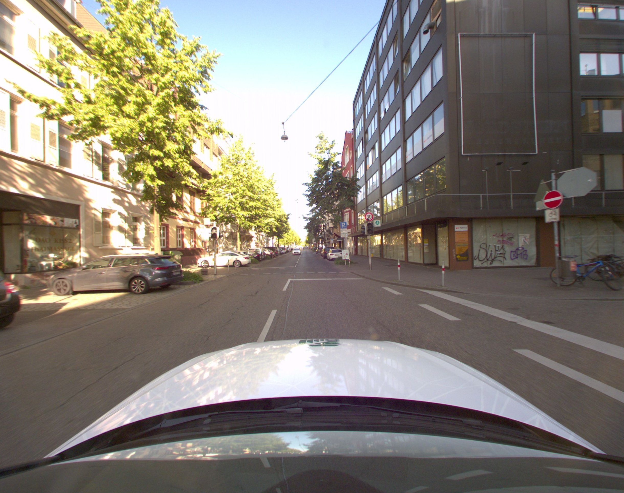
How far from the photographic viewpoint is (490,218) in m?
13.2

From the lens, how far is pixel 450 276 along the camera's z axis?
11.6 m

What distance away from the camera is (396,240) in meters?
21.4

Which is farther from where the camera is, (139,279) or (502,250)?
(502,250)

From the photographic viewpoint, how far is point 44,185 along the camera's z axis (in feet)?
38.6

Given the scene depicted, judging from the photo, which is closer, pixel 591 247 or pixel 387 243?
pixel 591 247

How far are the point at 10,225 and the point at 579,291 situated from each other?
21.9m

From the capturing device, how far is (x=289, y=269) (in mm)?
19038

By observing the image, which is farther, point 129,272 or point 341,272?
point 341,272

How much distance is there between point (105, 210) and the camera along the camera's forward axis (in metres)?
15.4

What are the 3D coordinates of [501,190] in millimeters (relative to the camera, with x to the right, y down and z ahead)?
(10091, -2917, 13015)

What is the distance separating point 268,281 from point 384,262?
40.2 feet

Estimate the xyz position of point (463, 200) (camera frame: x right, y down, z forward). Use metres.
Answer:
(8.02, -2.42, 12.99)

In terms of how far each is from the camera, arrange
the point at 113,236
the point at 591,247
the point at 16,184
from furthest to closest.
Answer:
the point at 113,236 → the point at 591,247 → the point at 16,184

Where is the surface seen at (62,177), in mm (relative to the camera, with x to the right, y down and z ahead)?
(-12484, -3435, 12664)

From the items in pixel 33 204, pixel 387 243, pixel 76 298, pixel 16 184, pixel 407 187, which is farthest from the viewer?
pixel 387 243

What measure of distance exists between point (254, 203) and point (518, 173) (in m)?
21.4

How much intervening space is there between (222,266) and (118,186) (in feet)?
34.0

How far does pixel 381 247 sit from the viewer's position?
25.5 meters

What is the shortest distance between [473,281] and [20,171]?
19.6m

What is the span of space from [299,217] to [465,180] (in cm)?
3701

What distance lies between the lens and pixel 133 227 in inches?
721

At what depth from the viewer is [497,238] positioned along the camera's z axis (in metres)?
13.2
